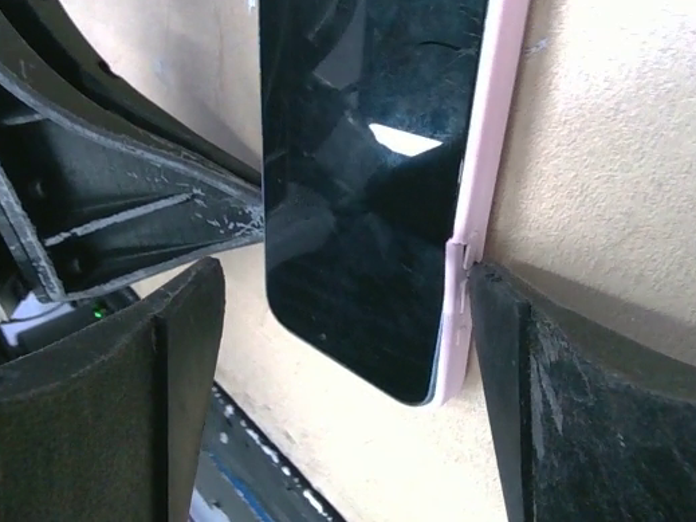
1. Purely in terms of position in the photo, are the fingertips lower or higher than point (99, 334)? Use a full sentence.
In the photo, the fingertips appear higher than point (99, 334).
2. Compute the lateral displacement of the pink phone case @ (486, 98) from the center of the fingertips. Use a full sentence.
The lateral offset of the pink phone case from the gripper fingertips is 0.031 m right.
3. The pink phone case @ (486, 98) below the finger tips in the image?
No.
